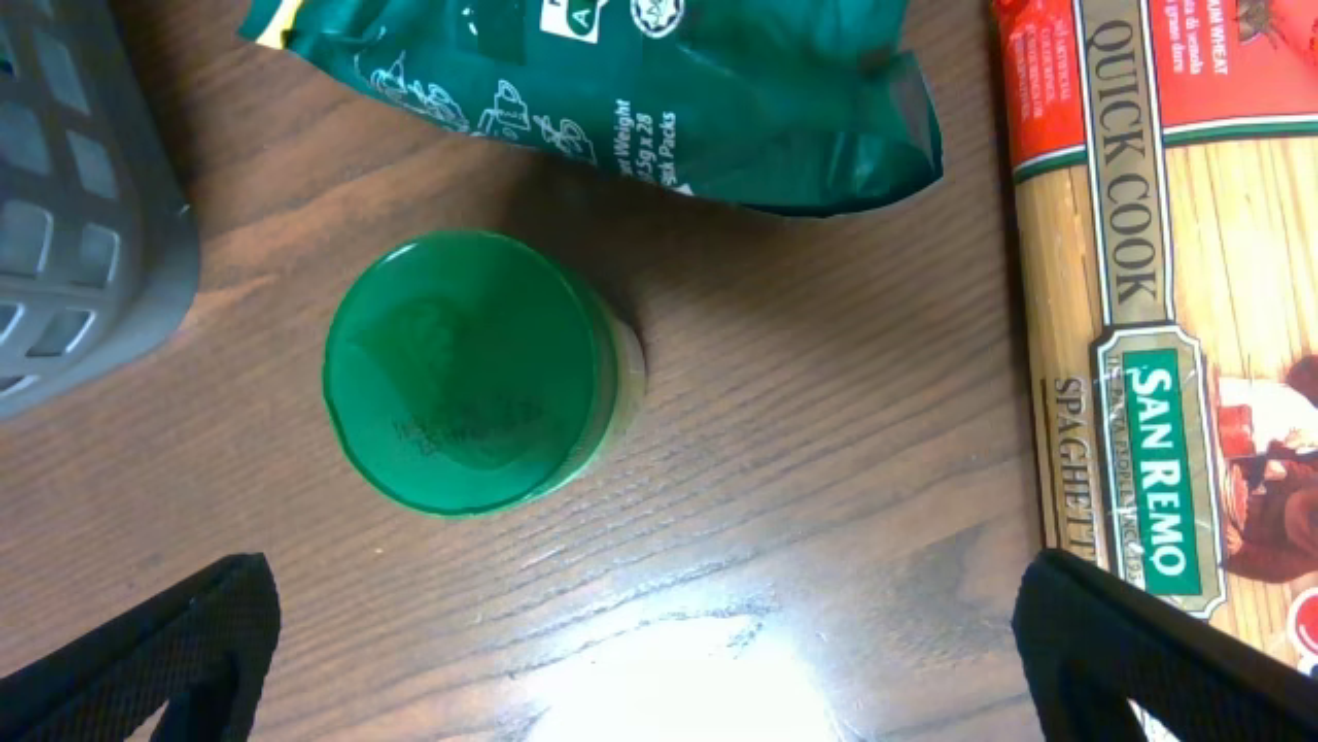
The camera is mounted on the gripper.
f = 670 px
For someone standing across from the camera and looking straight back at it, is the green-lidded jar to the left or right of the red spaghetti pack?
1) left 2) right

2) right

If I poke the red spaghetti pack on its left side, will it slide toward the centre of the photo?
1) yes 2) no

2) no

